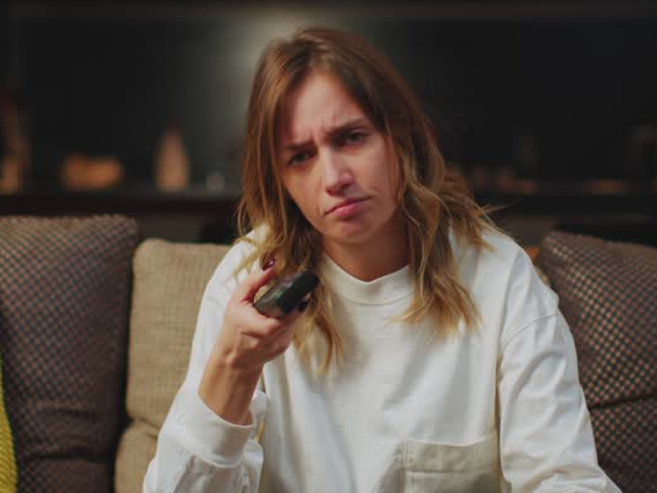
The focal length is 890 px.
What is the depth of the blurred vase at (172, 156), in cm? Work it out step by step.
Opposite edges: (172, 127), (172, 192)
Physical size ~ 32.0 cm
Size in the image = 192 - 127 = 65 px
Depth = focal length * physical size / size in the image = 890 * 32.0 / 65 = 438.2 cm
